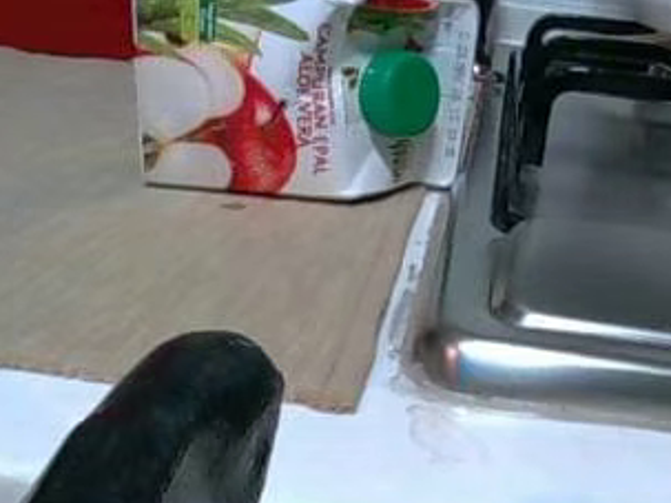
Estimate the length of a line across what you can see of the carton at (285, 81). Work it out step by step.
True size ≈ 11.4 cm
Edges: (133, 70), (473, 96)
Size in the image = sqrt((473 - 133)^2 + (96 - 70)^2) = 341 px
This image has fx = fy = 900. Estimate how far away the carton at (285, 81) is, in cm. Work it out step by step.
Distance from the camera = focal length * true size / size in the image = 900 * 11.4 / 341 = 30.1 cm
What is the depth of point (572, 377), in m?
0.19
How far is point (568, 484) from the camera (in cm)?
17.0
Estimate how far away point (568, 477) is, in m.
0.17
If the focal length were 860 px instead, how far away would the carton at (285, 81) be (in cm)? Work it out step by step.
Distance from the camera = focal length * true size / size in the image = 860 * 11.4 / 341 = 28.8 cm
